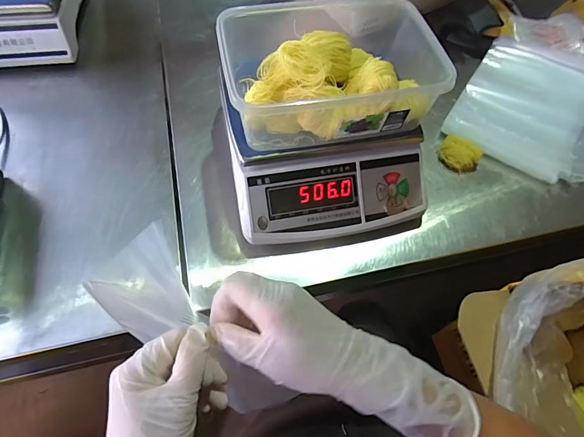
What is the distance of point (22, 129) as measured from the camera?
0.649 metres

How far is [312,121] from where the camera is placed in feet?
1.592

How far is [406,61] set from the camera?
1.803 ft

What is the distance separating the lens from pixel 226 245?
56.3 centimetres

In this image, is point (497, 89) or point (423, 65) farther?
point (497, 89)

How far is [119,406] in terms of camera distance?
266mm

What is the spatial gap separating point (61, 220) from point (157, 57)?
38.3cm

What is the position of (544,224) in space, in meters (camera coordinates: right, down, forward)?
(0.400, 0.008, 0.613)

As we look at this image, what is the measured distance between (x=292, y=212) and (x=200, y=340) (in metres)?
0.273

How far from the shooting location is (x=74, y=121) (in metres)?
0.668

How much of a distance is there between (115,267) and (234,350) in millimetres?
313

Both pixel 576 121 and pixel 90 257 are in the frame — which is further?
pixel 576 121

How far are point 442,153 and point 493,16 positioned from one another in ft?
1.277

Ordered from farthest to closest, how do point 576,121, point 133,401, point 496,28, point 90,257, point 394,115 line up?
point 496,28 > point 576,121 > point 90,257 > point 394,115 > point 133,401

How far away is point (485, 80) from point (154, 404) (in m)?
0.791

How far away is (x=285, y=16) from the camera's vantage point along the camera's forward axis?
2.540 feet

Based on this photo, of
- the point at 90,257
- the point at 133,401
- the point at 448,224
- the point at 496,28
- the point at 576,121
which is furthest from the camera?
the point at 496,28

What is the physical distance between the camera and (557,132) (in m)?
0.689

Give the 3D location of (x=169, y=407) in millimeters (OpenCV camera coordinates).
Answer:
(-82, 126, 267)

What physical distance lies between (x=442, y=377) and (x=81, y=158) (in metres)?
0.604

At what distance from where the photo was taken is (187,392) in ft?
0.900

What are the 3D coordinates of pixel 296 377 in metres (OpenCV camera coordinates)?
(0.003, 0.111, 0.279)

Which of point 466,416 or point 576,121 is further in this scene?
point 576,121
